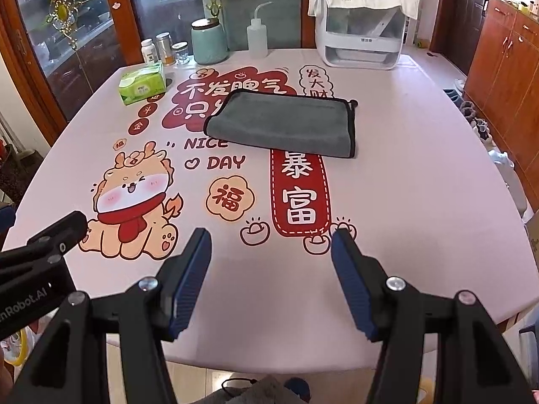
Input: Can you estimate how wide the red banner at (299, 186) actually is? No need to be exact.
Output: 10 centimetres
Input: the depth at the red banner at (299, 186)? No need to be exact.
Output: 44 centimetres
